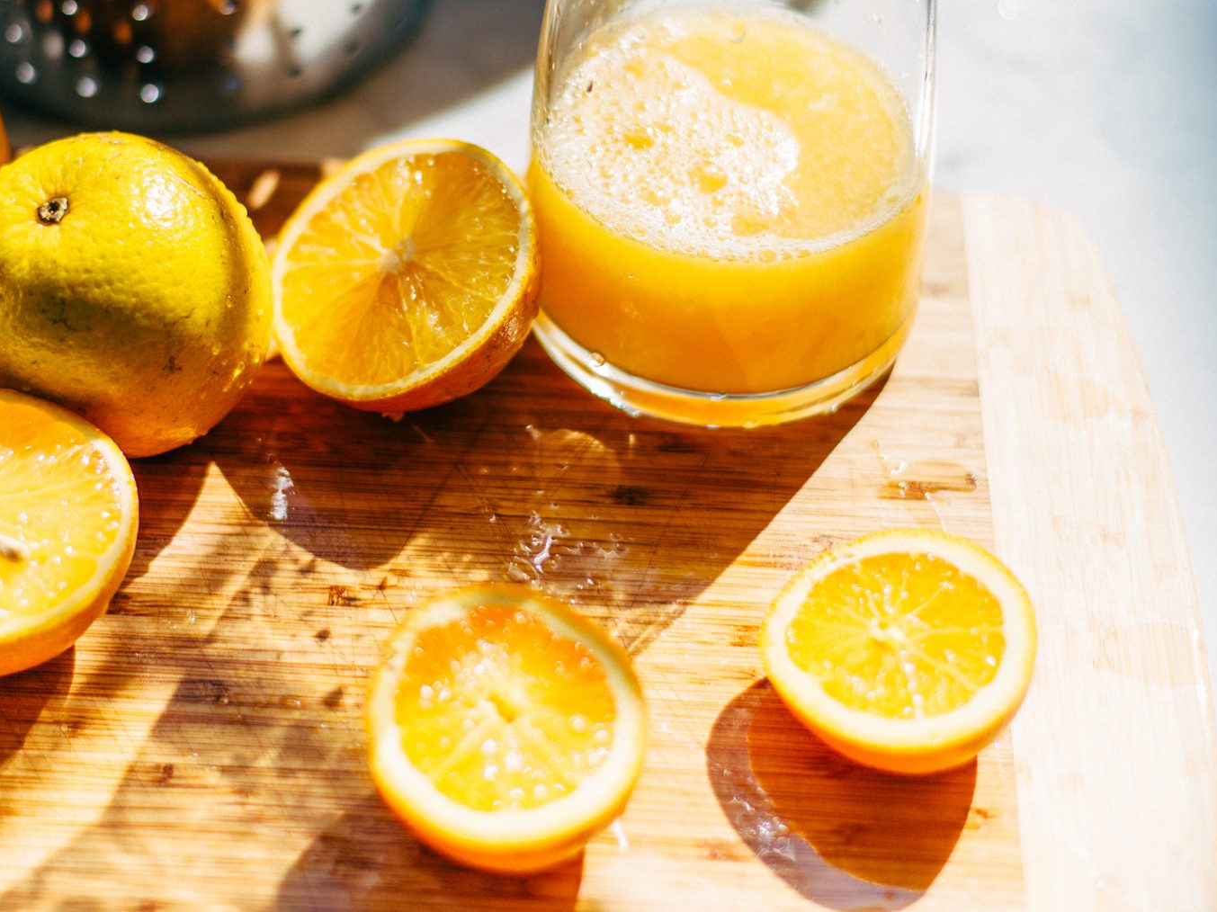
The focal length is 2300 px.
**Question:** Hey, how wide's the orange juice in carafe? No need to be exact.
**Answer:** 0.10 metres

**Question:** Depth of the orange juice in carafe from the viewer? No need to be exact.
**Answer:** 0.53 metres

